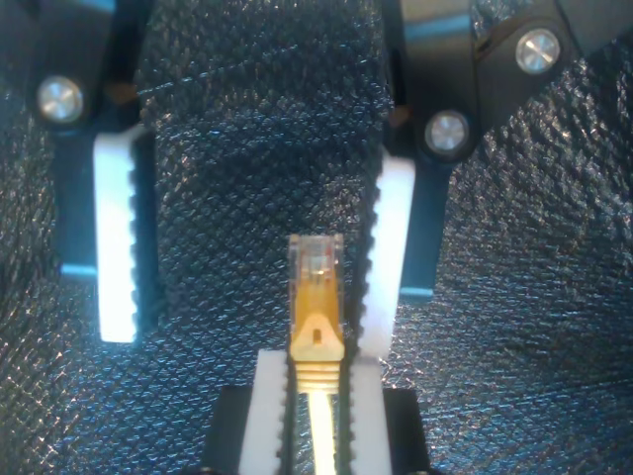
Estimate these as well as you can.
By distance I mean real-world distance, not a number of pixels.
Please compute the straight-line distance between the point at (x=25, y=392) and the point at (x=182, y=271).
Answer:
5.3 inches
What's the z-distance of the point at (x=242, y=330) from the camera?
Answer:
16.1 inches
Along the viewing direction, how far away is the point at (x=25, y=392)?
Answer:
16.2 inches
Tell me the distance from the camera to the point at (x=467, y=410).
Answer:
15.9 inches
